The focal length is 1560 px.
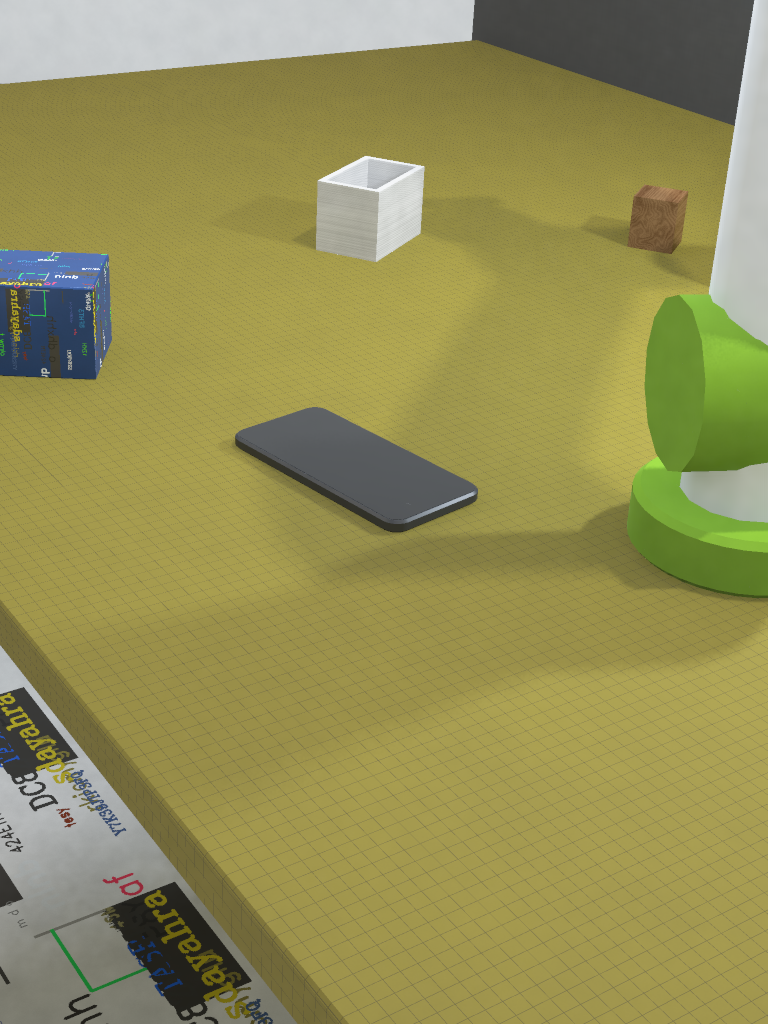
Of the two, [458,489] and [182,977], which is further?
[182,977]

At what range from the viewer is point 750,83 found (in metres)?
0.772

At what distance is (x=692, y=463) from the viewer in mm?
832

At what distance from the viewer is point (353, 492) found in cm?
92.3

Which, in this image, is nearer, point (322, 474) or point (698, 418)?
point (698, 418)

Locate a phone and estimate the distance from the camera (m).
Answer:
[357, 469], 0.950 m

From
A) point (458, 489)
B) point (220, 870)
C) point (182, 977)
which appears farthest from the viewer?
point (182, 977)

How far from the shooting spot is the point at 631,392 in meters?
1.095

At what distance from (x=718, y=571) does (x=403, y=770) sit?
0.239 meters

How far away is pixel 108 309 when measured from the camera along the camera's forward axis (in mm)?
1111

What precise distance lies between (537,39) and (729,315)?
132.1 cm

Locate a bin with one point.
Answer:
[368,210]

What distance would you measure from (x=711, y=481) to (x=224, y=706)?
0.302 metres

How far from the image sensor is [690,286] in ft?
4.250

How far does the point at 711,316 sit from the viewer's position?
81.6cm

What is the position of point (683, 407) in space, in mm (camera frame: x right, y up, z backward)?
(160, 56, -835)

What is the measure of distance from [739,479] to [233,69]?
124.7cm

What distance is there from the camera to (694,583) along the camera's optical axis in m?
0.857

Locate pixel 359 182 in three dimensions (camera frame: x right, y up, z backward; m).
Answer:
(-0.021, 0.289, -1.367)
